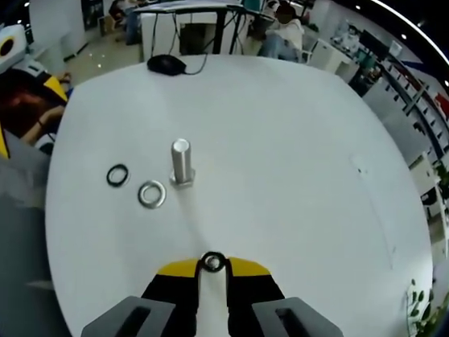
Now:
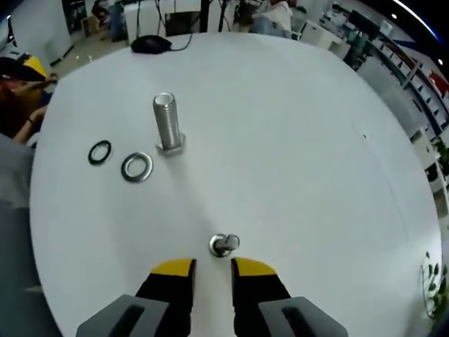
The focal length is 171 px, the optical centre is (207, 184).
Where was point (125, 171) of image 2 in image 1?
[141, 197]
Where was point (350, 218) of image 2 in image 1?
[333, 249]
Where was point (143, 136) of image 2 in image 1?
[157, 164]
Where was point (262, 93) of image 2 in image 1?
[267, 128]
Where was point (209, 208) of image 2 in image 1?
[211, 236]
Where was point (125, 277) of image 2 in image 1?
[136, 286]
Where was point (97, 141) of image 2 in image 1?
[115, 164]
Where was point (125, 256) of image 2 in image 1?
[138, 269]
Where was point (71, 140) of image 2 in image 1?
[88, 157]
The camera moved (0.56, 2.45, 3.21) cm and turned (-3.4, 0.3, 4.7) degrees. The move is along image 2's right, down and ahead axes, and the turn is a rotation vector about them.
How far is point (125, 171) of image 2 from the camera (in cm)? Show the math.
In image 1: (141, 197)
Lens distortion: too large to triangulate
Depth ≈ 16.7 cm
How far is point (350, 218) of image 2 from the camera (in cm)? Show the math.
In image 1: (333, 249)
Lens distortion: too large to triangulate
Depth ≈ 16.1 cm
